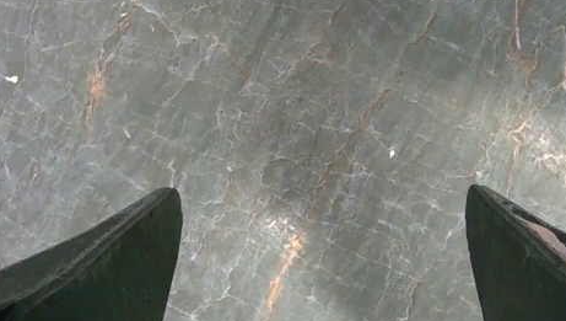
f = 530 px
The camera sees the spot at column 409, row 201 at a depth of 34.4 centimeters.
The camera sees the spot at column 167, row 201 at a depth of 14.1 centimeters.
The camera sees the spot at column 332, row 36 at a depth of 34.5 centimeters.
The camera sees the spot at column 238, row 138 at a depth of 35.3 centimeters.
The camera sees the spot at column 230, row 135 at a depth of 35.3 centimeters.
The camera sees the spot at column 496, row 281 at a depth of 11.8 centimeters.
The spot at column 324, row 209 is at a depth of 34.9 centimeters.
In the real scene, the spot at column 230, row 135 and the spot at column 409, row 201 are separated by 12.5 centimeters, point to point.
